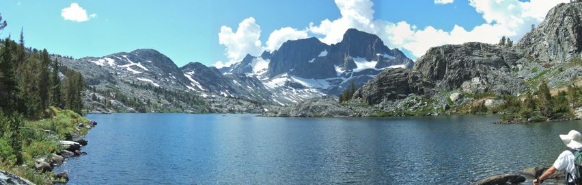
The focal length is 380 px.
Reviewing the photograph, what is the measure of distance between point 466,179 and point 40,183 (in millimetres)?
41502

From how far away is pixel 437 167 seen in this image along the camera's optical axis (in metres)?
49.6

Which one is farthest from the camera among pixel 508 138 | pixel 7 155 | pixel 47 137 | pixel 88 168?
pixel 508 138

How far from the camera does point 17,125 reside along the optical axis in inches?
1721

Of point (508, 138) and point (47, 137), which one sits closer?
point (47, 137)

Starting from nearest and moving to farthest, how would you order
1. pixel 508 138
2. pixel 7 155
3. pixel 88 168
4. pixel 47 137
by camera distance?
pixel 7 155 → pixel 88 168 → pixel 47 137 → pixel 508 138

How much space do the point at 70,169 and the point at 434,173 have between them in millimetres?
44182

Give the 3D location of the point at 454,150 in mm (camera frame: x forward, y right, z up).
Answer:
(64846, 27763, -9816)

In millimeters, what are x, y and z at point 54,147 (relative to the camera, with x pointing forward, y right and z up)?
(52100, -33365, -7753)

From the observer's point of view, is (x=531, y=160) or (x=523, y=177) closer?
(x=523, y=177)

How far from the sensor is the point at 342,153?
65.0m

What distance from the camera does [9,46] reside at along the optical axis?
61884mm

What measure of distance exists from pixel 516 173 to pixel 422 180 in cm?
1156

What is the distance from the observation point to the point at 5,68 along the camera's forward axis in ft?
196

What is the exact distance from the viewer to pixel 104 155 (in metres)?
58.3

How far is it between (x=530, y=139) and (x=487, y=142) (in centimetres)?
932

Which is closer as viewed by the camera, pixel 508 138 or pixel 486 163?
pixel 486 163

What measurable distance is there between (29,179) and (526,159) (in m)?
58.3

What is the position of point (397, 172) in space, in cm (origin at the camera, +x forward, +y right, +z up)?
(4719, 1317, -989)

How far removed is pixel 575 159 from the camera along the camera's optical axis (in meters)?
15.4

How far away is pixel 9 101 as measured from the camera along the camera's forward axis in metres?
59.7

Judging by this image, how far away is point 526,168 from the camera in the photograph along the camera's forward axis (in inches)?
1810

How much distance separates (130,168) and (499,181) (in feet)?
142
